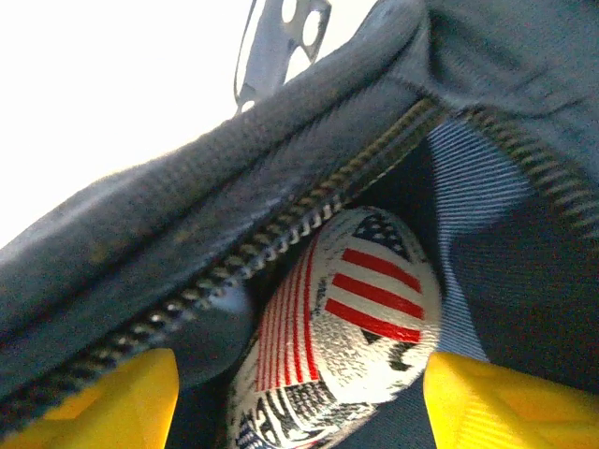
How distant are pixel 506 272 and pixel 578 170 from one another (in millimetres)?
30

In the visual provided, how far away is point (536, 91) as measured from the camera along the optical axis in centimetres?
8.7

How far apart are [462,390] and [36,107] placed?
0.621m

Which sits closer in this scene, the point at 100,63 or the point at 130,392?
the point at 130,392

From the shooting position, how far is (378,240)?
0.110 meters

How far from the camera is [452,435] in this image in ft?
0.250

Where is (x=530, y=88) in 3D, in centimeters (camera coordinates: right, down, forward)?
(5.5, -3.3, 8.7)

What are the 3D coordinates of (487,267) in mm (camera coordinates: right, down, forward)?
(52, 11, 102)

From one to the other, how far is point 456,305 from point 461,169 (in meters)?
0.041

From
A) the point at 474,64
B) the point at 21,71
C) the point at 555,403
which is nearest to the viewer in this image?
the point at 555,403

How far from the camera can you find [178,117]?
21.33 inches

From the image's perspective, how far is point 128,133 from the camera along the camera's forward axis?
1.989 feet

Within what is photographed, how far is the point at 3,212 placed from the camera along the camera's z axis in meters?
0.635

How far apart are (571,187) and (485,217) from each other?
2.5 centimetres

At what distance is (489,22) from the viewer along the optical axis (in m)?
0.090

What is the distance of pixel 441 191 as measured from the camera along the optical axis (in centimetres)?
11.0

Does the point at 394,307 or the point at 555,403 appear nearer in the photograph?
the point at 555,403

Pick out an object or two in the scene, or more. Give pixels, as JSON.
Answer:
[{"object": "zipper teeth", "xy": [281, 238]}]
